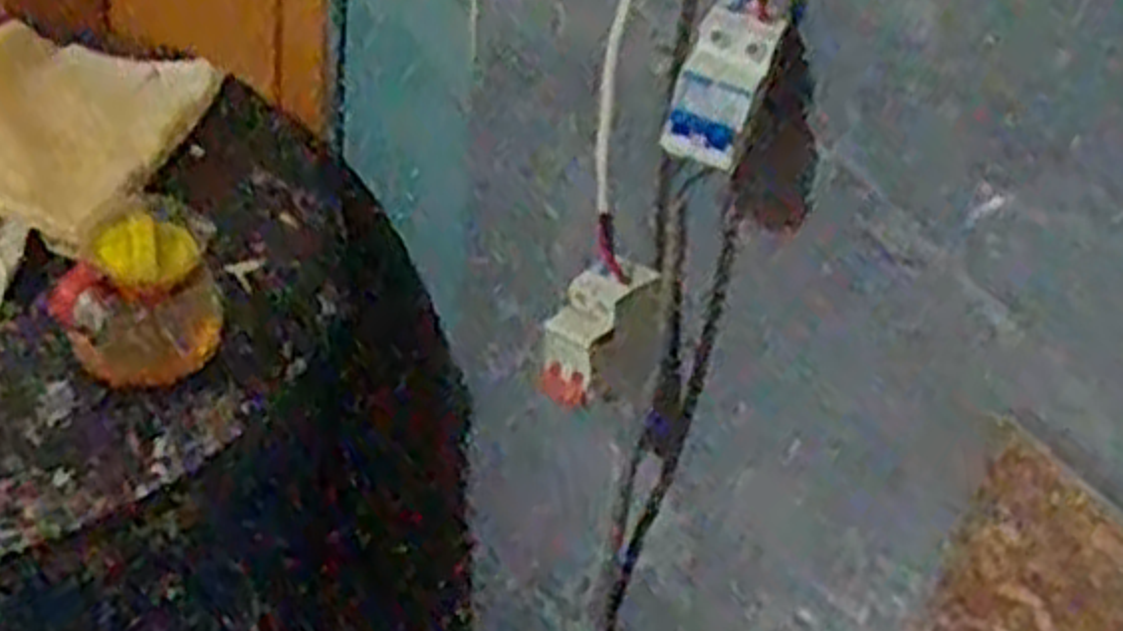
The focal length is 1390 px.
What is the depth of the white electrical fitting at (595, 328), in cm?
81.6
